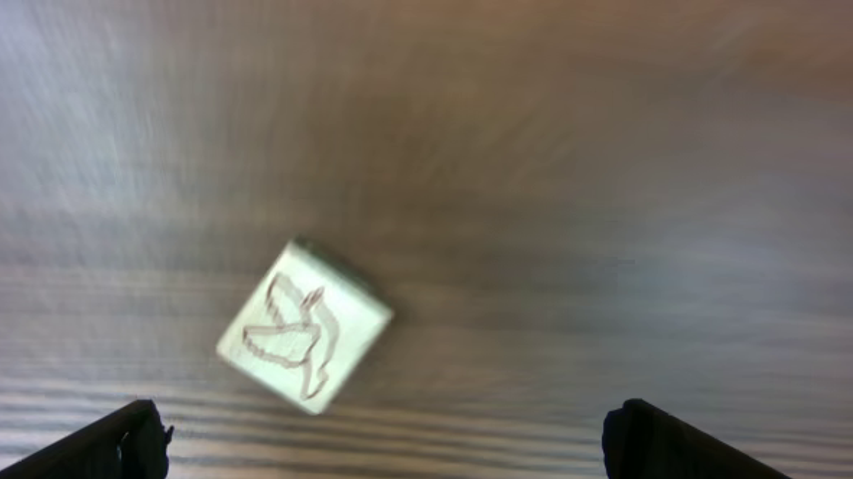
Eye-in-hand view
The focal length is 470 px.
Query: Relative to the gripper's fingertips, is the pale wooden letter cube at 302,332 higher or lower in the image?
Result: Higher.
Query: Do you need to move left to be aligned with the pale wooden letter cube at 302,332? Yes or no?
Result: Yes.
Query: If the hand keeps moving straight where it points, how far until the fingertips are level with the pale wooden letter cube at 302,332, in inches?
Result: Roughly 0.5 in.
